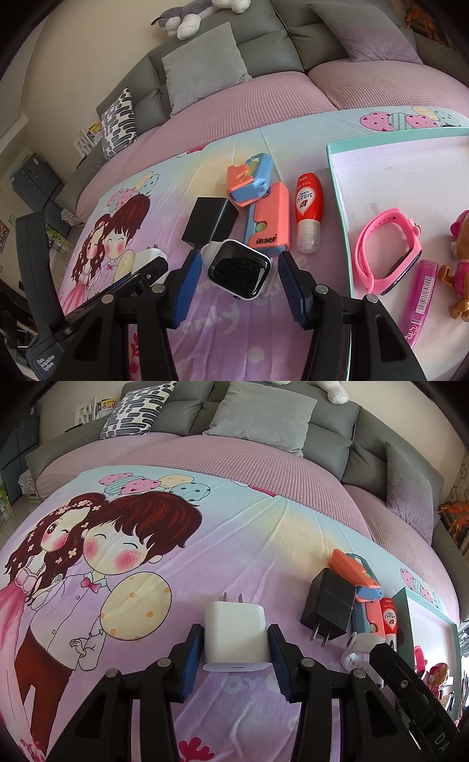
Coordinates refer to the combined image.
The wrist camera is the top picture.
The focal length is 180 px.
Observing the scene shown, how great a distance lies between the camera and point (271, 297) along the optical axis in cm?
12.7

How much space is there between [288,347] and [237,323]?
0.150 ft

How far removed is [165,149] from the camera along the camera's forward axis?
47.5 centimetres

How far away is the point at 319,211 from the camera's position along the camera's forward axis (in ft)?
0.448

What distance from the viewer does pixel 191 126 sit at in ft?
1.588

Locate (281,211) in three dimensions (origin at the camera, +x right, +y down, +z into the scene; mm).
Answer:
(37, 5, 150)

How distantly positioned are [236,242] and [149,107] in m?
1.128

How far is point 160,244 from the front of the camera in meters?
0.218

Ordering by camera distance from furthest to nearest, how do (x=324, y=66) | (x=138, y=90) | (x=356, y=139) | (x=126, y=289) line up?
(x=138, y=90), (x=324, y=66), (x=356, y=139), (x=126, y=289)

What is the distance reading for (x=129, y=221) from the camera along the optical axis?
0.289 metres

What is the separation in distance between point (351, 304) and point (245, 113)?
41.1 cm

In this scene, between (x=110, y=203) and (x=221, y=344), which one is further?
(x=110, y=203)

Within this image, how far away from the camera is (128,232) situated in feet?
0.889

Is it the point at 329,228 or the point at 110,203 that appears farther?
the point at 110,203

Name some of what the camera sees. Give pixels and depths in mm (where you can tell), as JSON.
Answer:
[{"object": "smartwatch", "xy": [239, 273], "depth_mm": 110}, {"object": "tray", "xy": [337, 182]}]

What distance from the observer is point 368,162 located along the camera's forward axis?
146 millimetres

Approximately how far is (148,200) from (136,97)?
1023mm

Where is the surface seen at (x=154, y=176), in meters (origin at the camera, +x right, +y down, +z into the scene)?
(-0.181, -0.065, 0.356)
